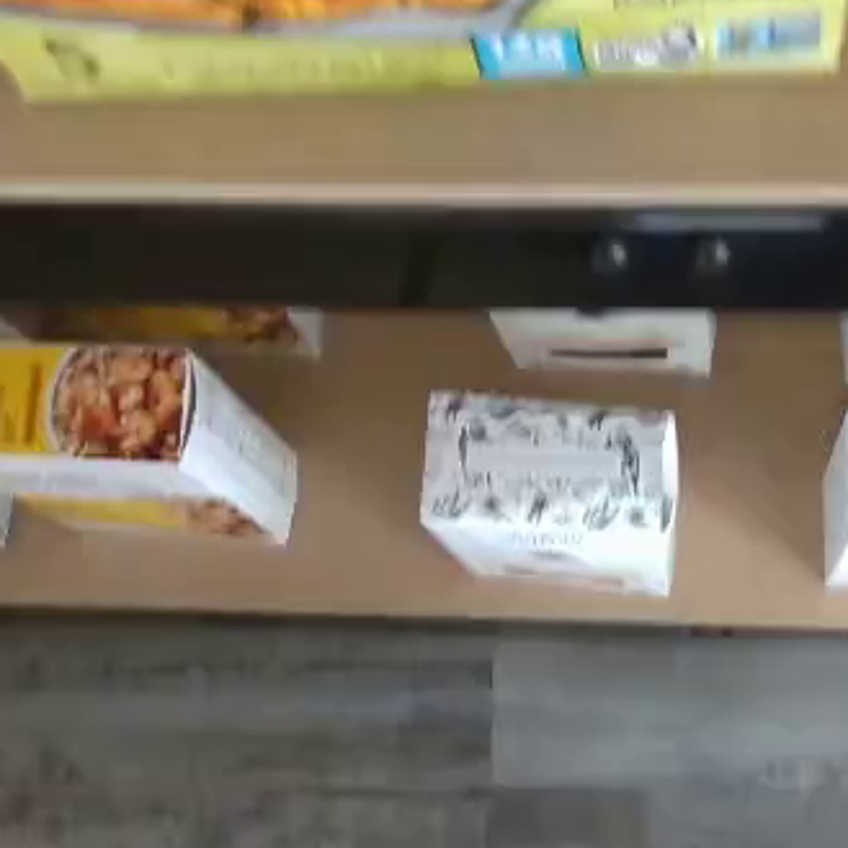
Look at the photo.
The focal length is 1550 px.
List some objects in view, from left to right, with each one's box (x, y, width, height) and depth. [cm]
yellow food box: [15, 304, 307, 54], 92.3 cm
white and yellow box: [420, 392, 258, 203], 75.9 cm
white and yellow box: [490, 309, 224, 67], 89.2 cm

